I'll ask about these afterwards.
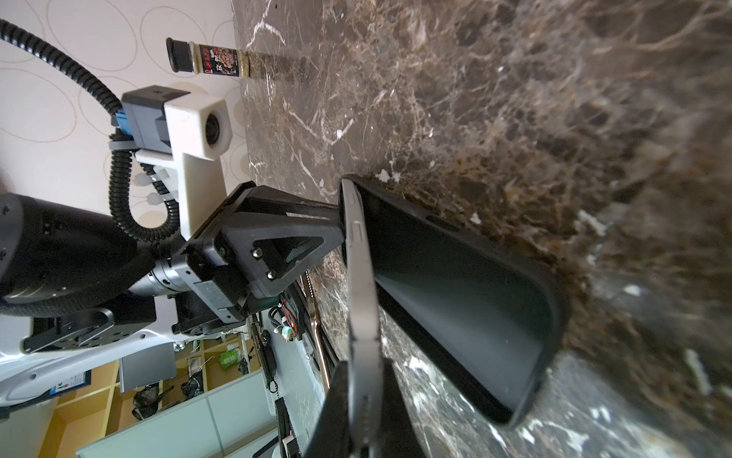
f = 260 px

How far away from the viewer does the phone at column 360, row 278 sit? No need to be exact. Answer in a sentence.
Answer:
The distance between the lens and the phone at column 360, row 278 is 8 cm.
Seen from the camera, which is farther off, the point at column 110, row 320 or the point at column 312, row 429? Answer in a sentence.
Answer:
Between the point at column 110, row 320 and the point at column 312, row 429, the object deeper in the scene is the point at column 312, row 429.
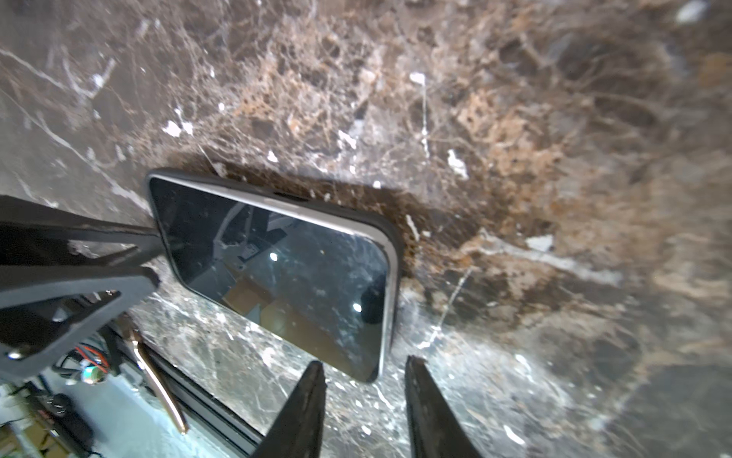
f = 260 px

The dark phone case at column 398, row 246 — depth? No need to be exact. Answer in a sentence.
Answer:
Seen from the camera, the dark phone case at column 398, row 246 lies at a depth of 10 cm.
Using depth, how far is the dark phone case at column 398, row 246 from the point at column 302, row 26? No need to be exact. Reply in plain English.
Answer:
Straight-line distance, the dark phone case at column 398, row 246 to the point at column 302, row 26: 8 cm.
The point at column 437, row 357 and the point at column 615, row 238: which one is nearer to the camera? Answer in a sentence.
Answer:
Between the point at column 437, row 357 and the point at column 615, row 238, the lens is nearest to the point at column 615, row 238.
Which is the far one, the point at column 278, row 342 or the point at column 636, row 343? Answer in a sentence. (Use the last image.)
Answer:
Of the point at column 278, row 342 and the point at column 636, row 343, the one sitting further away is the point at column 278, row 342.
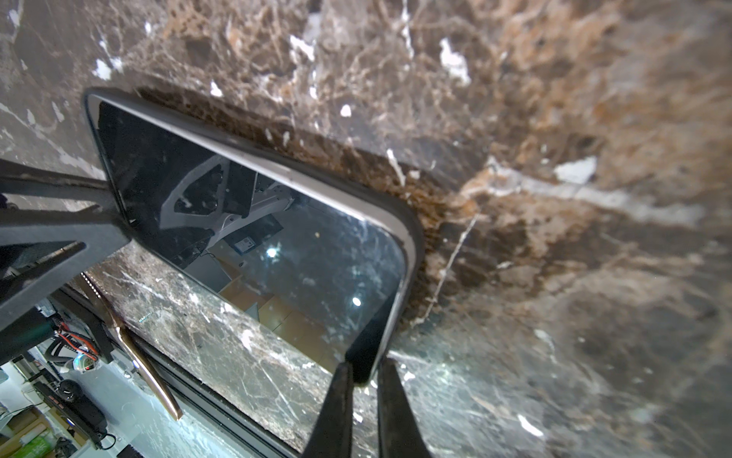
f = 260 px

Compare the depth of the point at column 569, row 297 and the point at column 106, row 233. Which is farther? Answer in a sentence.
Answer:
Depth comparison of the point at column 569, row 297 and the point at column 106, row 233: the farther is the point at column 106, row 233.
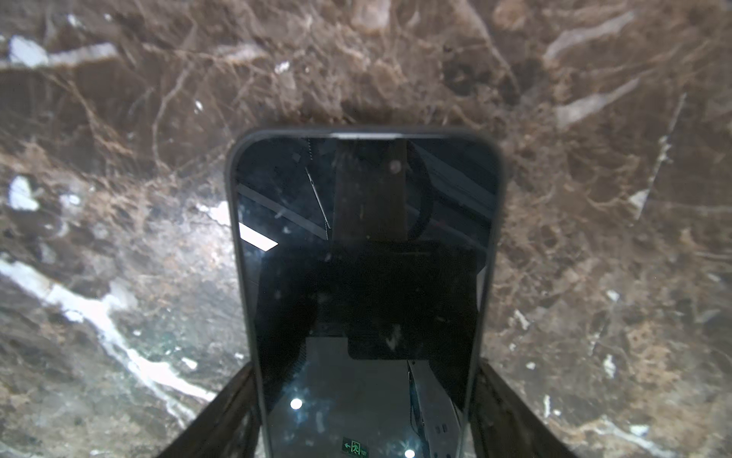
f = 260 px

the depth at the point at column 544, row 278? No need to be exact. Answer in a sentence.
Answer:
From the lens, the point at column 544, row 278 is about 9 cm away.
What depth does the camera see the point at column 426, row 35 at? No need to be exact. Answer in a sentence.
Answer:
The depth at the point at column 426, row 35 is 7 cm.
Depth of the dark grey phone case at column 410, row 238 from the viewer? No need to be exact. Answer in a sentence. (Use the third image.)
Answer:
In camera coordinates, the dark grey phone case at column 410, row 238 has a depth of 7 cm.
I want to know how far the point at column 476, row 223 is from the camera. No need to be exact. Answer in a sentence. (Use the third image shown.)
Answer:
As far as I can tell, the point at column 476, row 223 is 7 cm from the camera.
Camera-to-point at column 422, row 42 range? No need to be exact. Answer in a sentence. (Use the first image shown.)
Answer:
The depth of the point at column 422, row 42 is 12 cm.
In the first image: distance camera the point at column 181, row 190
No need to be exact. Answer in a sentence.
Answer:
As far as I can tell, the point at column 181, row 190 is 16 cm from the camera.
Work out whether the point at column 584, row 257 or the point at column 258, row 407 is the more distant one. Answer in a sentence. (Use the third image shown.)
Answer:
Depth comparison of the point at column 584, row 257 and the point at column 258, row 407: the farther is the point at column 258, row 407.
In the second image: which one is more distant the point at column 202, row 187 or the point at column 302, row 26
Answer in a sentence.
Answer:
Of the point at column 202, row 187 and the point at column 302, row 26, the one with the larger depth is the point at column 202, row 187.
